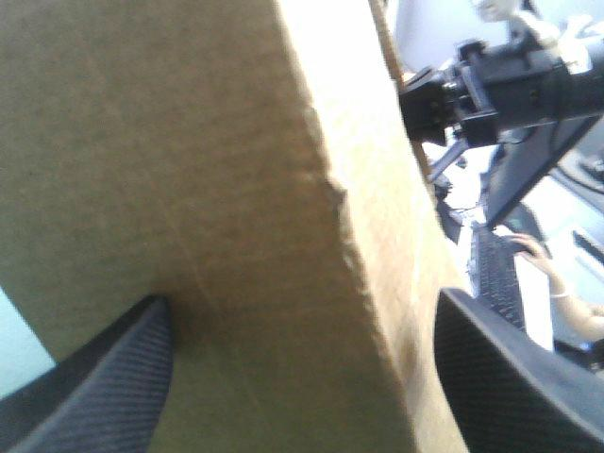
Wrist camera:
- From this vantage point, how far off is the spot at column 540, row 436, in inches?
- 2.8 inches
- From this vantage point, how far off is the spot at column 174, row 437, in inches?
- 5.5 inches
- From this vantage point, how far off is the spot at column 77, row 266, in inches?
- 4.8 inches
- From this vantage point, how far off is the spot at column 132, row 56, in inches?
- 3.8 inches
- From this vantage point, how far off is the spot at column 501, row 431, in inches?
- 3.4 inches
- From this vantage point, how far off is the spot at column 53, row 80, in inches?
- 4.1 inches
- From where this photo was taken, how far away is the spot at column 322, row 302, in inches?
- 4.2 inches
- Based on this photo, what's the distance between the spot at column 77, row 266 and the spot at column 540, row 436, in inches?
- 4.3 inches
